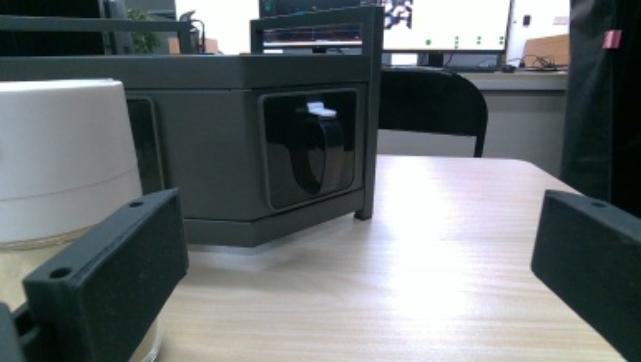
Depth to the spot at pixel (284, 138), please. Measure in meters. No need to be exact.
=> 0.22 meters.
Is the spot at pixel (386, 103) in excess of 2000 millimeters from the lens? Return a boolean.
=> False
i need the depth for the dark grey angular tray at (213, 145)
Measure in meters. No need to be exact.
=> 0.21 meters.
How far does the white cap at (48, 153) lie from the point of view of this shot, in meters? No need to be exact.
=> 0.10 meters.
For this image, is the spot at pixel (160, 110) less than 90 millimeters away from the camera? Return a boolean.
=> False
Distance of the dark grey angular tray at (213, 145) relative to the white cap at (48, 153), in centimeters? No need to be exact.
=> 11 centimeters.
